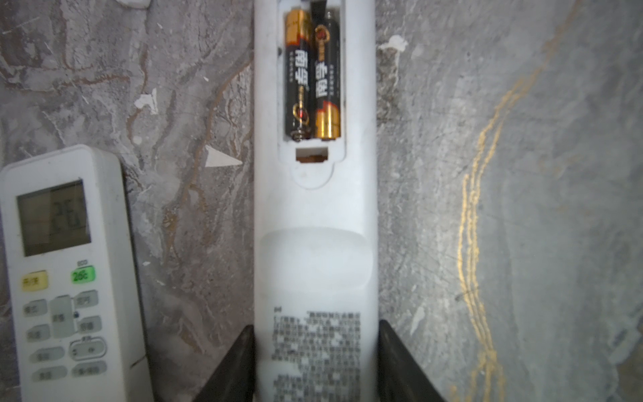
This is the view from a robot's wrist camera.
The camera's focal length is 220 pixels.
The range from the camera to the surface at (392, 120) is 0.098 meters.
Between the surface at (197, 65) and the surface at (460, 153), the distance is 0.129 meters.
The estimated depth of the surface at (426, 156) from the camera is 0.096 meters.
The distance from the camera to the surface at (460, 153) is 0.094 meters.
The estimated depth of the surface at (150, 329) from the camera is 0.112 meters.
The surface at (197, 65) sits 0.112 meters from the camera.
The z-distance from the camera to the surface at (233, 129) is 0.108 meters.
